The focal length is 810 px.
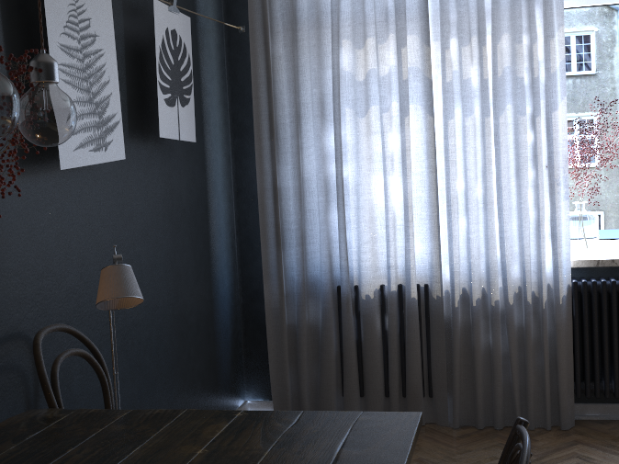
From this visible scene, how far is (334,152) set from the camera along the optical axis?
427cm

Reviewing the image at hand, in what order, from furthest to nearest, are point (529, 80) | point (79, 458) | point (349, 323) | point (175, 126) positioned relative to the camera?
point (349, 323) → point (529, 80) → point (175, 126) → point (79, 458)

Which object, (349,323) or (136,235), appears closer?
(136,235)

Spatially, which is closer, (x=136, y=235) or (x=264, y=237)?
(x=136, y=235)

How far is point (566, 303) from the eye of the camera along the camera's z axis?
4.01m

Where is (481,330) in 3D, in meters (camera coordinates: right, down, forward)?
(0.87, 0.50, 4.11)

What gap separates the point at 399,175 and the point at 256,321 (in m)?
1.17

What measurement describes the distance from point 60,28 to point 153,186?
1.01 metres

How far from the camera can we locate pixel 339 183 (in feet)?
13.9

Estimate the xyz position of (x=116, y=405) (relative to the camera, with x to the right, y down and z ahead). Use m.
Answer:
(-0.57, 0.52, 2.46)

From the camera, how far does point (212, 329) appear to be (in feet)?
13.7

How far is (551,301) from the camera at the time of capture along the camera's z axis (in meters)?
4.06

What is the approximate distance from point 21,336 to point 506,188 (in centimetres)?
243

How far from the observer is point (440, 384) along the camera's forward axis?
13.8 feet

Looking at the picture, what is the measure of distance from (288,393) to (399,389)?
1.95 ft

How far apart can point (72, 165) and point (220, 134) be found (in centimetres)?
175

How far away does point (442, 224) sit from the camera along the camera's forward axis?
13.5ft

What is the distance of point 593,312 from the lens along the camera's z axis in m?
4.02

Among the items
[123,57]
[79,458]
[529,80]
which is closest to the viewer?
[79,458]

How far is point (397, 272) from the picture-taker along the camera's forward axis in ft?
13.9

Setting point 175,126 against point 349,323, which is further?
point 349,323

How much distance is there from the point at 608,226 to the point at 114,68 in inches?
107

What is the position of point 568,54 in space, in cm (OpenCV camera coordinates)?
(138, -95, 429)
